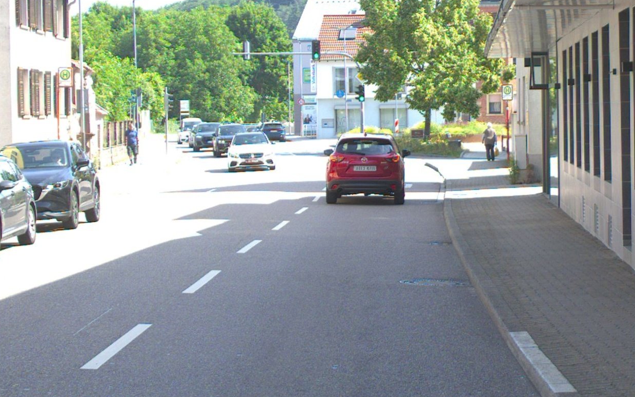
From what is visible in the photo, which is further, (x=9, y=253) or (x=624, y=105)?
(x=9, y=253)

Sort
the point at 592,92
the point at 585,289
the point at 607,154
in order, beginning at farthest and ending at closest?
the point at 592,92
the point at 607,154
the point at 585,289

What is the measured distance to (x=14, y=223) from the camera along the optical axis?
25302mm

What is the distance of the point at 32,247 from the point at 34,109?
24.3m

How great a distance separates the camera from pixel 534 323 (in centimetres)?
1440

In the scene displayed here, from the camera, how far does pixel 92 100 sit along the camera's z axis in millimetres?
63225

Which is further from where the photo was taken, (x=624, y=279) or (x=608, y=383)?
(x=624, y=279)

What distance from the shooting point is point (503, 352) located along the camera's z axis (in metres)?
13.2

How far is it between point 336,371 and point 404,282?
24.3 feet

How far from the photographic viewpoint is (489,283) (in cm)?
1856

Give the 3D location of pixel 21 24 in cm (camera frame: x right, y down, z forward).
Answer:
(-836, -487, 4978)

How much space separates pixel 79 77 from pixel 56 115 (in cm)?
295

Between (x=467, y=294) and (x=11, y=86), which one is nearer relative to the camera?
(x=467, y=294)

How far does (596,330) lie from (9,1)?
124 ft

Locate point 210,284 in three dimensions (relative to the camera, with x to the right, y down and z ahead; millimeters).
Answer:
(-1147, 914, 18868)

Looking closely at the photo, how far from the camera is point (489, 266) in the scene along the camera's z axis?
68.0ft

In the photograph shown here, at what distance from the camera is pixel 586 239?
2420 cm

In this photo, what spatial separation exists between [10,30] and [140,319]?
3569cm

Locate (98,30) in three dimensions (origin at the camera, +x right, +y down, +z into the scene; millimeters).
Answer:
(-9163, -6994, 73616)

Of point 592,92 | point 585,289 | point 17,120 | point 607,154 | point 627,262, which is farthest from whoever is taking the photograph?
point 17,120

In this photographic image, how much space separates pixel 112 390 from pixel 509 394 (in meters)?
2.50

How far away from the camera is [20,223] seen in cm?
2577

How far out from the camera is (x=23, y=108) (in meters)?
49.9
